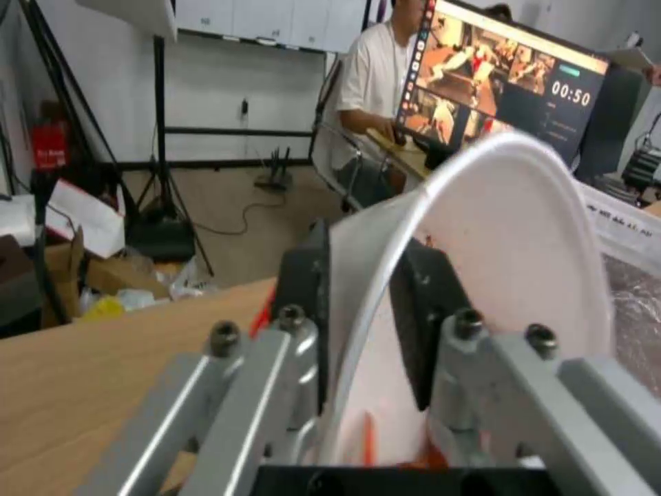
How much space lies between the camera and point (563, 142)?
45.97 inches

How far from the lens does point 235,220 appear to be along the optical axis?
2435 millimetres

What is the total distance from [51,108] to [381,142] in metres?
2.087

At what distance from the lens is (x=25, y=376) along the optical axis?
41.4 cm

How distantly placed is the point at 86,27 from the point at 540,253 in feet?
8.761

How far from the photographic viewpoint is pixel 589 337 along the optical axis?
187 mm

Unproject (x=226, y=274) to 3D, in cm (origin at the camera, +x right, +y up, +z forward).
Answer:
(-62.2, -12.1, 202.2)

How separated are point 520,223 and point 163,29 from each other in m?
1.427

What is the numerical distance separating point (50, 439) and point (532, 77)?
1409 mm

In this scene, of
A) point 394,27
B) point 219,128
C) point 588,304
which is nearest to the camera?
point 588,304

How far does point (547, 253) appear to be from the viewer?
192 mm

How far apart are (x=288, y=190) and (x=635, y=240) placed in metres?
2.795

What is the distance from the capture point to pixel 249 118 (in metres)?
2.863

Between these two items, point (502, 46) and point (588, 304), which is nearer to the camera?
point (588, 304)

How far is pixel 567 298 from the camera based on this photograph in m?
0.192

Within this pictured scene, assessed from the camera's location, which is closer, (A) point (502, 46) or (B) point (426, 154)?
(A) point (502, 46)

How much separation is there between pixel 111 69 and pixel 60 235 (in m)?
1.243

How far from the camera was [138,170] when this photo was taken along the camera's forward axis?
8.371ft

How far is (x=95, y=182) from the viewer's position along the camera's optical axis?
6.576ft

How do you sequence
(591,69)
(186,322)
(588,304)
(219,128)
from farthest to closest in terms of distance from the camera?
1. (219,128)
2. (591,69)
3. (186,322)
4. (588,304)

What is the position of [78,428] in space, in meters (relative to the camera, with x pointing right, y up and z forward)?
(-0.294, -0.159, 0.386)

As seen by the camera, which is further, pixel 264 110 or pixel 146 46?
pixel 264 110

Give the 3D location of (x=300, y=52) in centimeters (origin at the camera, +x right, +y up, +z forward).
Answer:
(-24.9, 125.2, 285.0)
